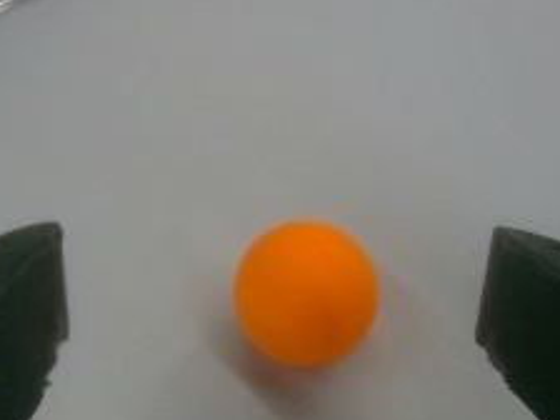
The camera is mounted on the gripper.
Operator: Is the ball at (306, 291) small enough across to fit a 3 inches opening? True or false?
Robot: true
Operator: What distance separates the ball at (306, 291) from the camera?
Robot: 14.0 centimeters
